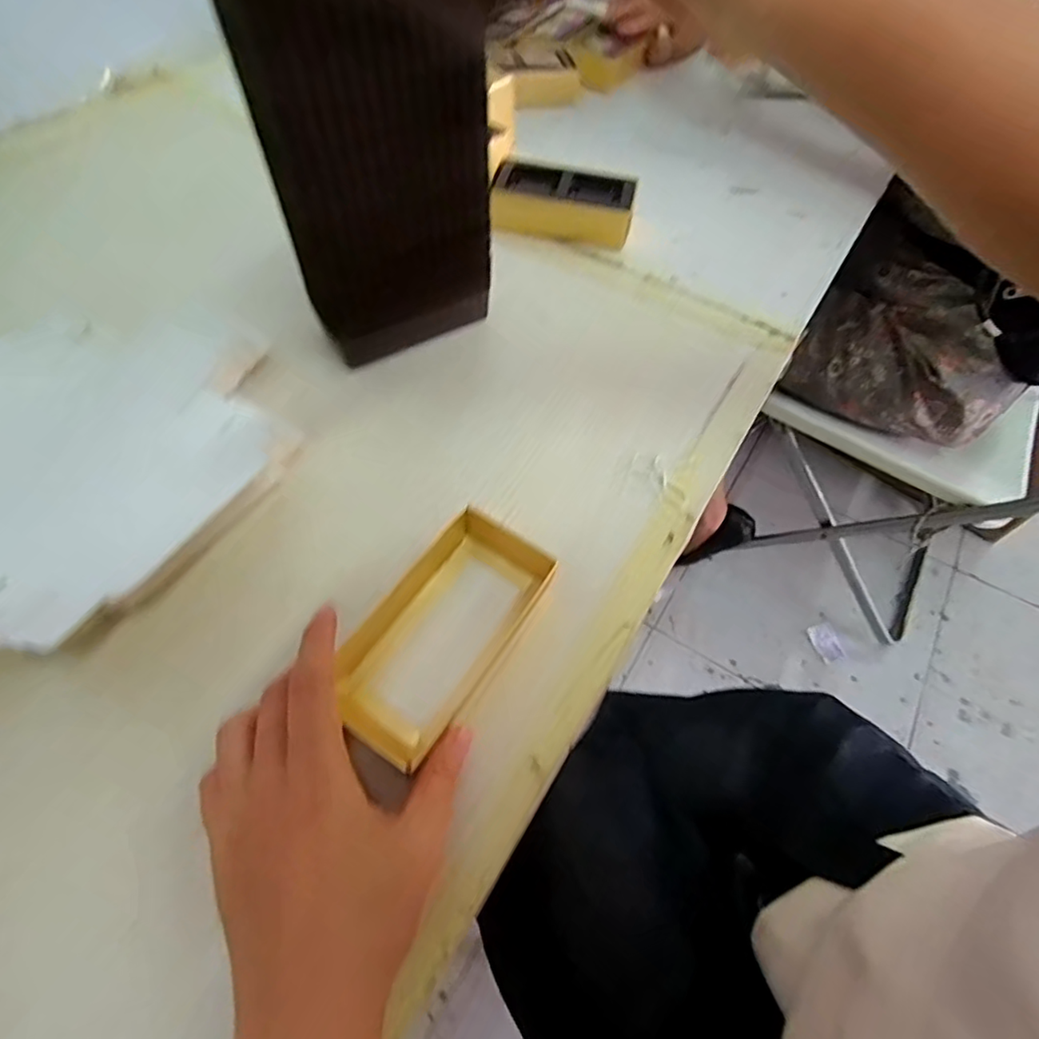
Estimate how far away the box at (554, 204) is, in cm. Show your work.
Edge pixels: (490, 193), (632, 216)
True span ≈ 11.6 cm
Span in pixels = √((632 - 490)² + (216 - 193)²) = 144 px
Focal length ≈ 580 px
Depth = focal length · true span / span in pixels = 580 · 11.6 / 144 = 46.7 cm
